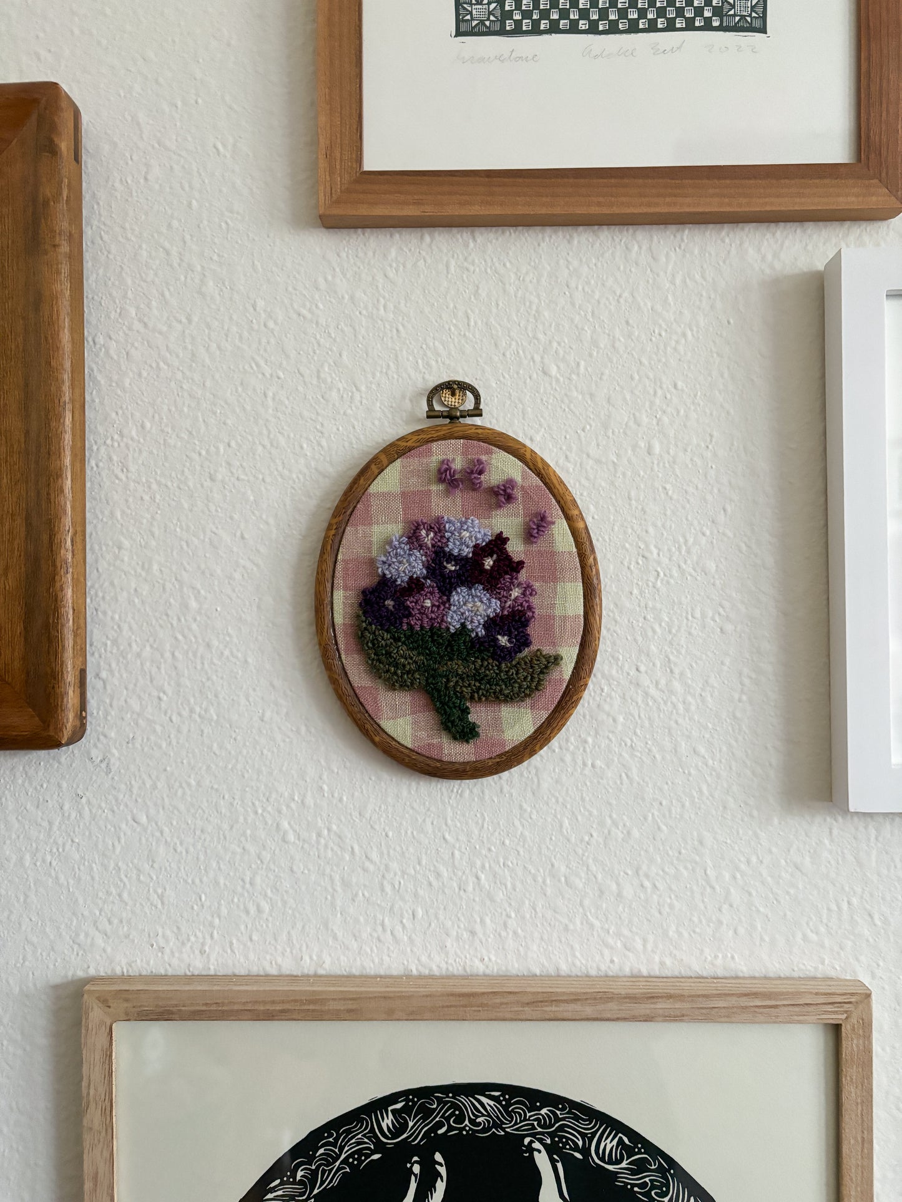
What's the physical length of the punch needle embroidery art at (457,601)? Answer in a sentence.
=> The length of the punch needle embroidery art at (457,601) is about 6.3 inches.
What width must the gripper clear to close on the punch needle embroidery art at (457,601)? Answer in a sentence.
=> The punch needle embroidery art at (457,601) is roughly 4.5 inches across.
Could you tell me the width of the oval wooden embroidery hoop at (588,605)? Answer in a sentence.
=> The width across the oval wooden embroidery hoop at (588,605) works out to 4.6 inches.
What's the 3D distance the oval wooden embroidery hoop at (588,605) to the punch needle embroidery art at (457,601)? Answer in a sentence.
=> A string stretched from the oval wooden embroidery hoop at (588,605) to the punch needle embroidery art at (457,601) would measure 2.1 inches.
